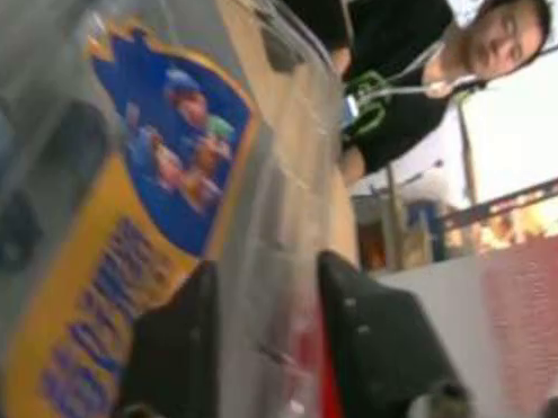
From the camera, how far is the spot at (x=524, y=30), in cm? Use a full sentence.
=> Looking through the camera, the spot at (x=524, y=30) is about 178.7 centimeters away.
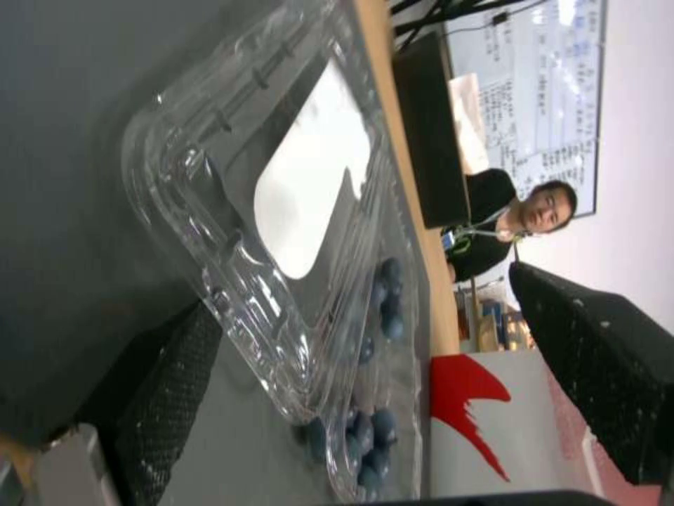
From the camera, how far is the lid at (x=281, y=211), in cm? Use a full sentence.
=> Looking through the camera, the lid at (x=281, y=211) is about 17.5 centimeters away.
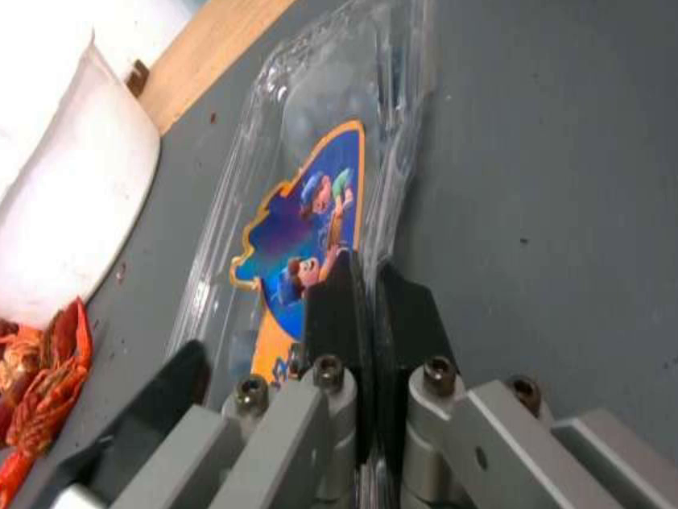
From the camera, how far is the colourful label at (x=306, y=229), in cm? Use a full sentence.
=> Looking through the camera, the colourful label at (x=306, y=229) is about 17.2 centimeters away.
